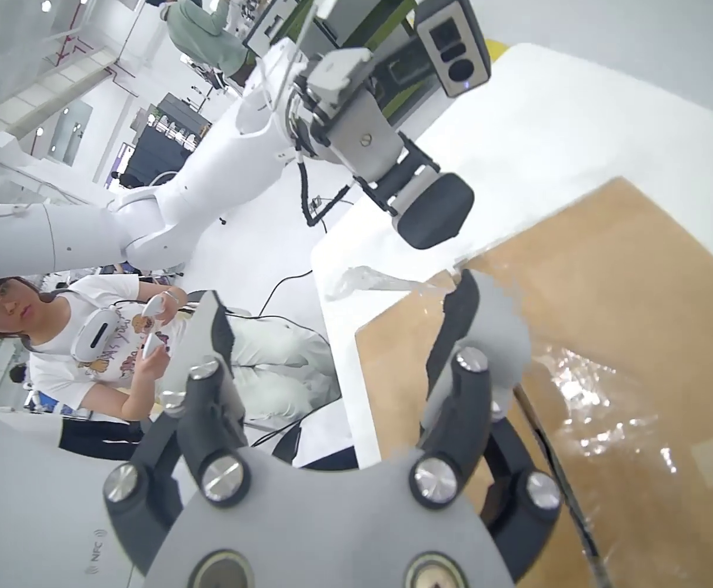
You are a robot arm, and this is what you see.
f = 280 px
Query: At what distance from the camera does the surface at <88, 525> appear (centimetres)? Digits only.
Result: 23.5
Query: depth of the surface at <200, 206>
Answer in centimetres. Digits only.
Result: 34.1
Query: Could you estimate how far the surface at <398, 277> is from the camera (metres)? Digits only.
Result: 0.488
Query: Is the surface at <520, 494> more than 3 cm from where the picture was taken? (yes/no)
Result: yes
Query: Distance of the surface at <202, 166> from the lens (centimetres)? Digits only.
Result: 30.7
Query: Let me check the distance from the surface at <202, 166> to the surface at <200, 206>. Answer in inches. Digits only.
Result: 2.1
